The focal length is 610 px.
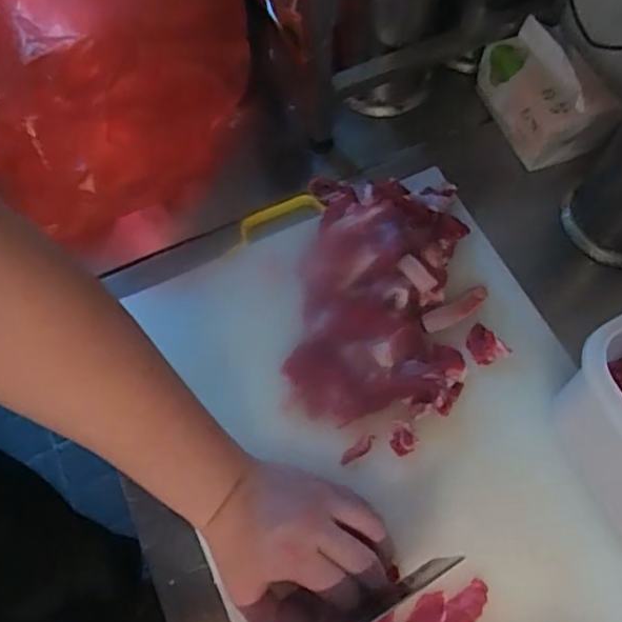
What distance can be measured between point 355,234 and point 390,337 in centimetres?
10.9

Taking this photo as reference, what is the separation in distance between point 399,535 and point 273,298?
22.8 centimetres

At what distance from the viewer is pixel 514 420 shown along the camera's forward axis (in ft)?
1.605

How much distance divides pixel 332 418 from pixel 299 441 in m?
0.032

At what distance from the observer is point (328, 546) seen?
0.419 meters

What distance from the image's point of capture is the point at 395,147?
0.641 meters

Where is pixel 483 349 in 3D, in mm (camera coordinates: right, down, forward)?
(150, 34, 522)

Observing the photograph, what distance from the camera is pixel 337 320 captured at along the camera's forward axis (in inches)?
20.95

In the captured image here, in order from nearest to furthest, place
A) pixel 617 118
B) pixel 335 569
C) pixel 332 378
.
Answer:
pixel 335 569 → pixel 332 378 → pixel 617 118

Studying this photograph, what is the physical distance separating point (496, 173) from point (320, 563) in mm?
431

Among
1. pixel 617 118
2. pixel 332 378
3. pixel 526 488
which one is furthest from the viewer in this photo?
pixel 617 118

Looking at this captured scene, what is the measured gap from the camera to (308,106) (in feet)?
2.208

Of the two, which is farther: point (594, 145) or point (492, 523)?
point (594, 145)

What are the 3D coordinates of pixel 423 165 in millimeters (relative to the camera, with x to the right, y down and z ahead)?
(117, -150, 617)

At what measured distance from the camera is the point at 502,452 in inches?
18.97

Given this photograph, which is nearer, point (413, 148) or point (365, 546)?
point (365, 546)

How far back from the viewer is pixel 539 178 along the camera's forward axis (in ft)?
2.041

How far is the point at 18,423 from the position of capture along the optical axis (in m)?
1.103

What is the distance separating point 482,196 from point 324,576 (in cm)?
41.5

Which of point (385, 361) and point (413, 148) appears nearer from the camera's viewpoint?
point (385, 361)

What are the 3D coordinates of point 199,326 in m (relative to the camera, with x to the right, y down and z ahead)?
(-0.098, 0.014, 0.549)

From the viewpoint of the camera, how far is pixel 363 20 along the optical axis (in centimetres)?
61.6

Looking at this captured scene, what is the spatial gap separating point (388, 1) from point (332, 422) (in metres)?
0.421
